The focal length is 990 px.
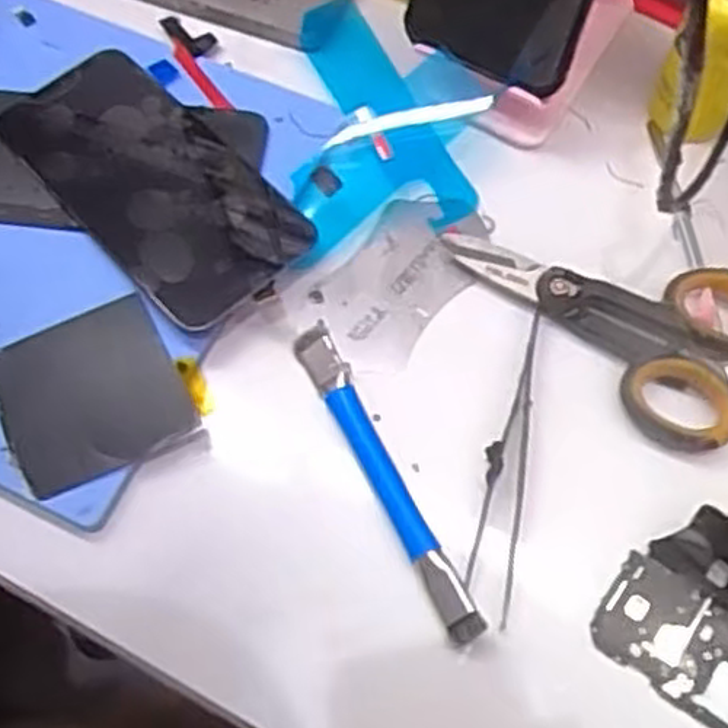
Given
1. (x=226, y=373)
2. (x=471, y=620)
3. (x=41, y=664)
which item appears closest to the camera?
(x=471, y=620)

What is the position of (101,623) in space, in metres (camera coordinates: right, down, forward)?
(-0.098, 0.097, 0.372)

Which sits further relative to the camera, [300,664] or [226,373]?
[226,373]

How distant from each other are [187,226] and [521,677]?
22.7 centimetres

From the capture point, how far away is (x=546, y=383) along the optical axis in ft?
1.332

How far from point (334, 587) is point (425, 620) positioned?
36mm

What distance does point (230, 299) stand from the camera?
0.407 metres

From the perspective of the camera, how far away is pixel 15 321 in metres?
0.415

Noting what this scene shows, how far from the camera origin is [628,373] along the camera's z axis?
0.404 m

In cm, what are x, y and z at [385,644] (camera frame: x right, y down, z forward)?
(0.8, 10.3, 36.7)

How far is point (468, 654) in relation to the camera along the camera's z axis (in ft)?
1.194

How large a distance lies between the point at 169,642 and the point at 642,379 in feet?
0.691

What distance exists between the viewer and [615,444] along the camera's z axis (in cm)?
39.8

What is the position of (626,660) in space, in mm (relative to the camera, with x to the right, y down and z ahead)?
(96, 108, 363)

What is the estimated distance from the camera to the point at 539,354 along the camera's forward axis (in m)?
0.409

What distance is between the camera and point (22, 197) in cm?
43.9

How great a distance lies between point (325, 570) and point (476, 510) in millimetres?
62

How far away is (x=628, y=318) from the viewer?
0.411 meters

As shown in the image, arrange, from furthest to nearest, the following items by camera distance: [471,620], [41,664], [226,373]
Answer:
1. [41,664]
2. [226,373]
3. [471,620]

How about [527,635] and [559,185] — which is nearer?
[527,635]

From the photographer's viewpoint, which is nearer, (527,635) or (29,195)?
(527,635)

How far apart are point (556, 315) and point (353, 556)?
13.1cm

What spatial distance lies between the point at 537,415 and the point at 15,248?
236 mm
